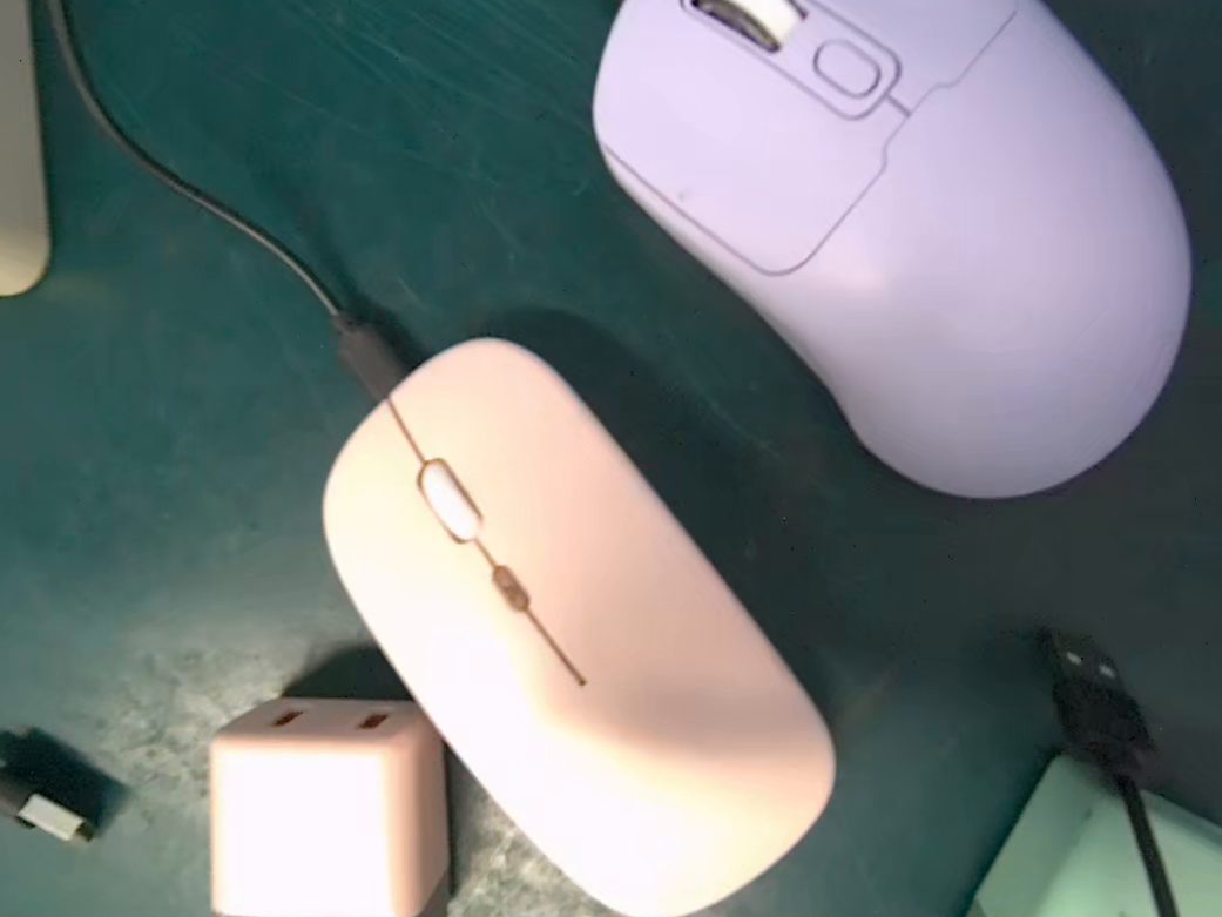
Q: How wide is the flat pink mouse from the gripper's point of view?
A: Best guess: 56mm.
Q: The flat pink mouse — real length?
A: close to 105mm
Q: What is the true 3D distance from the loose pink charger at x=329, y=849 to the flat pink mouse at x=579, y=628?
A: About 60mm apart.
